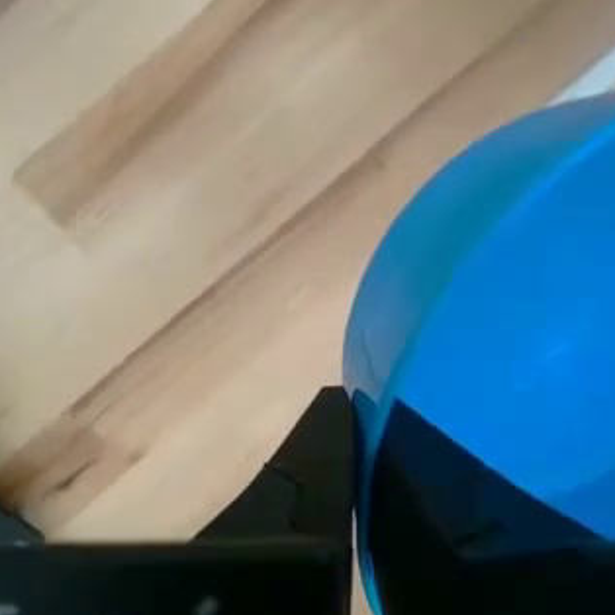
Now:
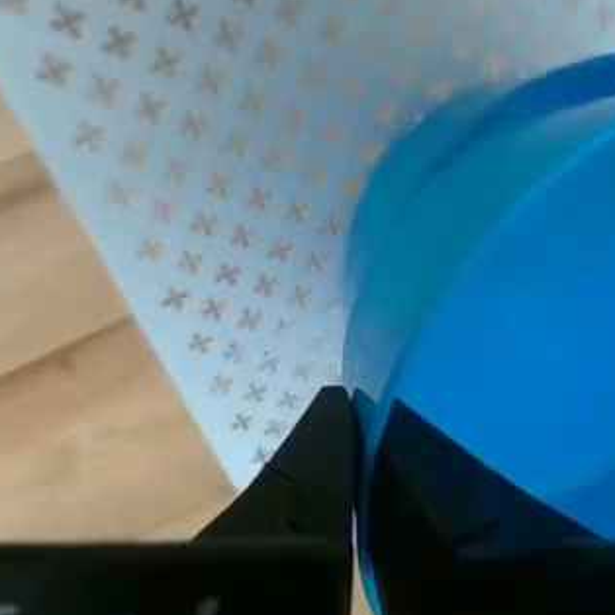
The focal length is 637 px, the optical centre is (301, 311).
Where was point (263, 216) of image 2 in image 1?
out of view
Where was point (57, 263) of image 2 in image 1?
[359, 40]
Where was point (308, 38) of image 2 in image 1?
out of view
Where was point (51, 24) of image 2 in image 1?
out of view
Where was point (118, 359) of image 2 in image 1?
[428, 147]
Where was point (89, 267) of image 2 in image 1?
[389, 38]
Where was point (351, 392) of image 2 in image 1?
on the gripper
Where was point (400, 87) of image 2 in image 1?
out of view
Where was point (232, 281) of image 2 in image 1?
out of view
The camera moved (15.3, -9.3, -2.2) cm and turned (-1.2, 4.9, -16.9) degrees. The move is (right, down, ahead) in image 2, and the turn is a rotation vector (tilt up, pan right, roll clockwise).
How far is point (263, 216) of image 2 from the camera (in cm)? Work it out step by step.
Same point in image 1: out of view, so can't triangulate
Depth ~ 17.5 cm
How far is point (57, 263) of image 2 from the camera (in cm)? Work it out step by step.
Same point in image 1: (359, 40)
Lens distortion: small
Corrected for the turn = (359, 40) rotated by (1.2, -4.9, 16.9) degrees = (383, 48)
Parallax in x = 383 - 57 = 326 px
Pixels from centre = 383 - 301 = 82 px
Depth = (focal length * move right - pixels from centre * move ahead) / parallax = (637 * 15.3 - 82 * (-2.2)) / 326 = (9746.1 - (-180.4)) / 326 = 9926.5 / 326 = 30.4 cm
